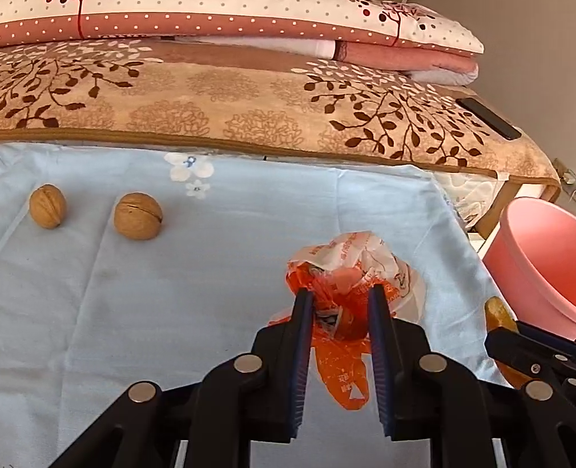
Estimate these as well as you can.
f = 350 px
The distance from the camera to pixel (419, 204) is 35.8 cm.
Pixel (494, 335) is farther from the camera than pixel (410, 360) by 8.6 cm.
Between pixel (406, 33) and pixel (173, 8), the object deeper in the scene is pixel (406, 33).
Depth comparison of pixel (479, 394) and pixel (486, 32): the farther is pixel (486, 32).
